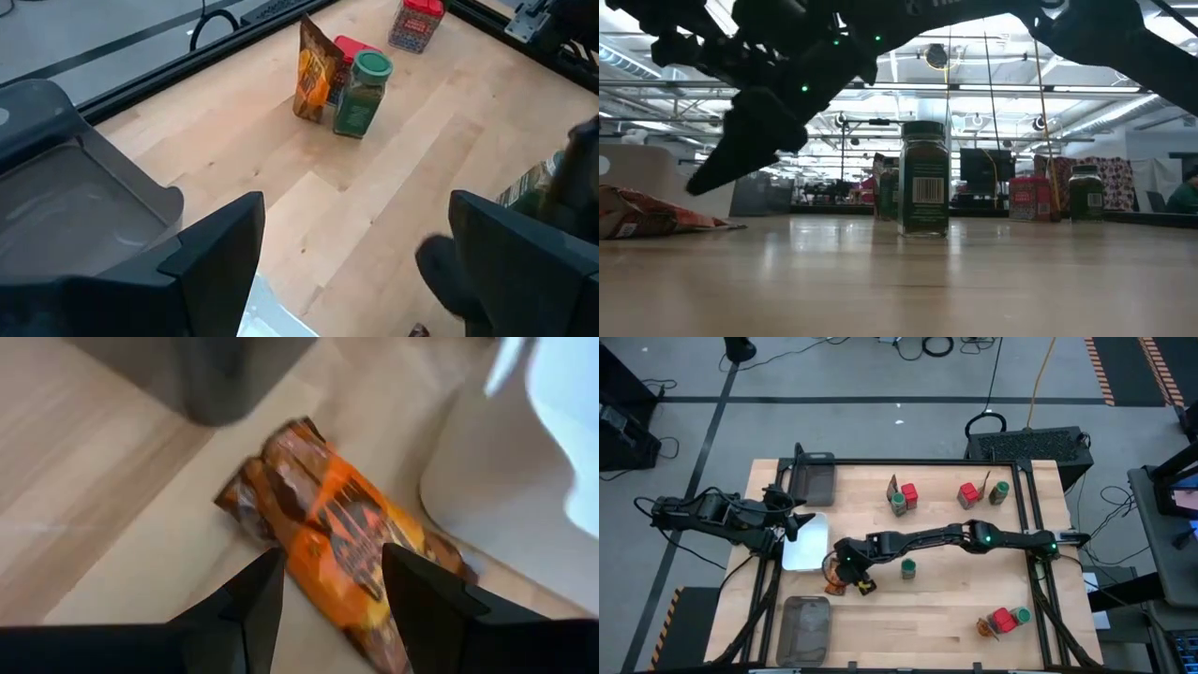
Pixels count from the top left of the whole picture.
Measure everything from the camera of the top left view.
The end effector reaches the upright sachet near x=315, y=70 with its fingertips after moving 18 mm to the left, 6 mm up and 308 mm forward.
